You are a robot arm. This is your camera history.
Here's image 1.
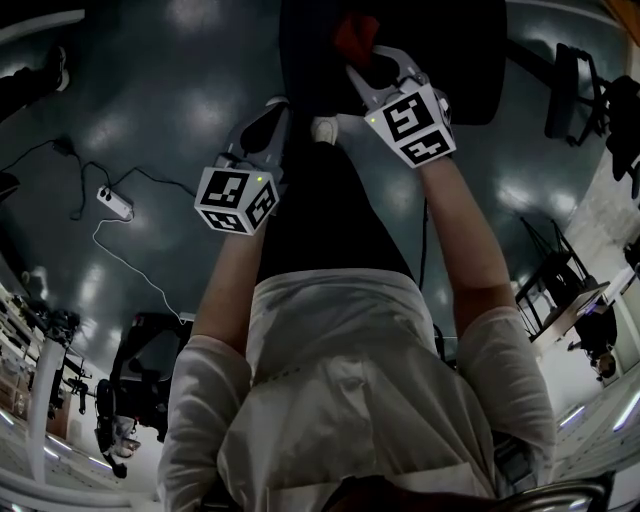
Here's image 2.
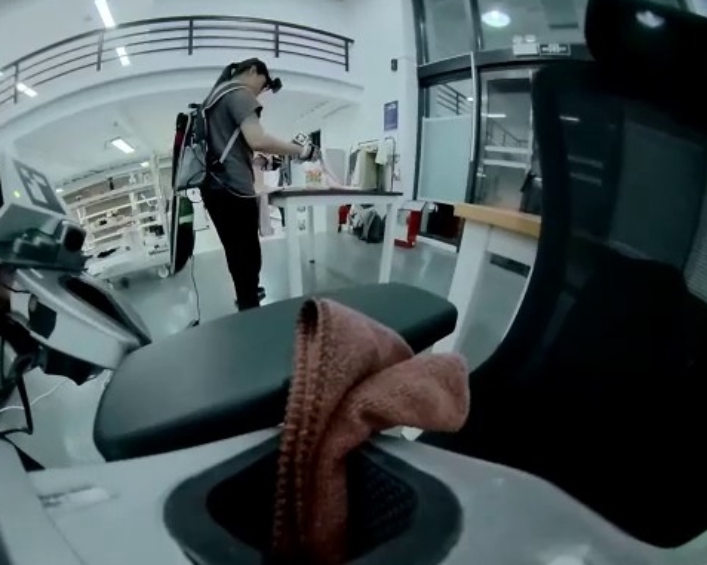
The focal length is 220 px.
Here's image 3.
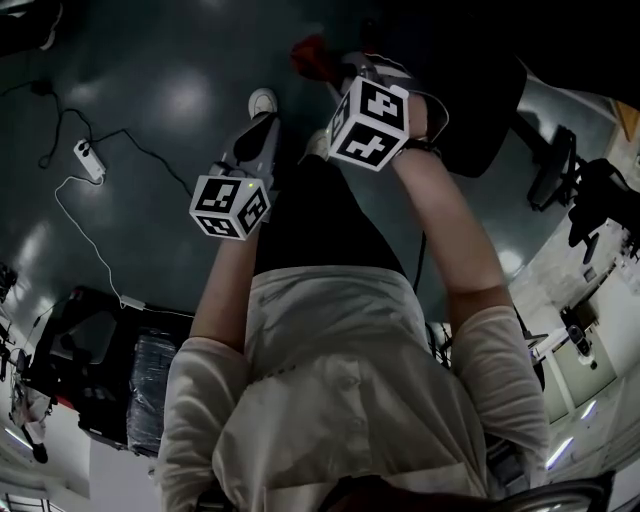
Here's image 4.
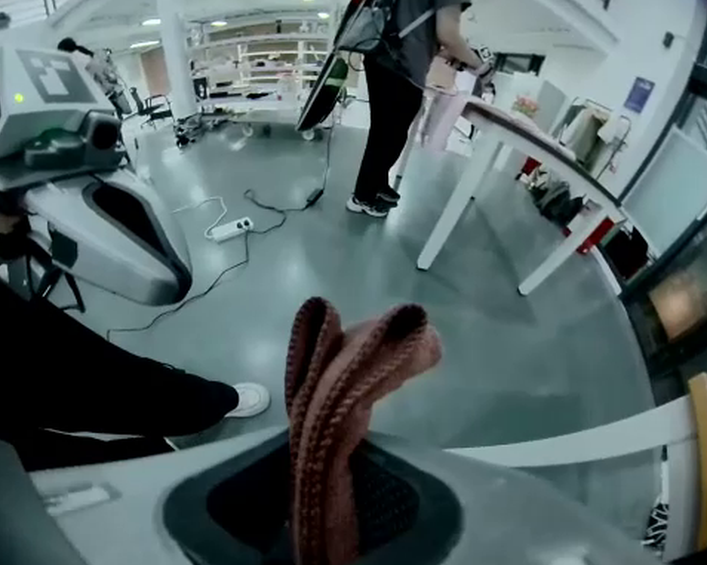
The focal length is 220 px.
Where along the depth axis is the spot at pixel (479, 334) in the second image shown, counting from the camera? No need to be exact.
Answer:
Close to 4 feet.
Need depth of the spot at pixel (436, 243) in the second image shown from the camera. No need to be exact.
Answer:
Roughly 11 feet from the viewpoint.
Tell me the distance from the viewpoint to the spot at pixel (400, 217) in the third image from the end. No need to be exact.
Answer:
Around 10 feet.
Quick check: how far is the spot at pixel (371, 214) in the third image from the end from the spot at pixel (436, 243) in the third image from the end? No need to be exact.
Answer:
It's about 3 feet.
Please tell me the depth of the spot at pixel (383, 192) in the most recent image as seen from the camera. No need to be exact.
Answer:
Looks like 5 feet.
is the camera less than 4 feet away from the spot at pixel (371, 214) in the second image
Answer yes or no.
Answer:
no
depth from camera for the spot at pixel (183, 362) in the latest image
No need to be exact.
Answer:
It's roughly 2 feet from the lens.
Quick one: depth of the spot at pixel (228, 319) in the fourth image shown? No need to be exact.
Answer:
About 3 feet.
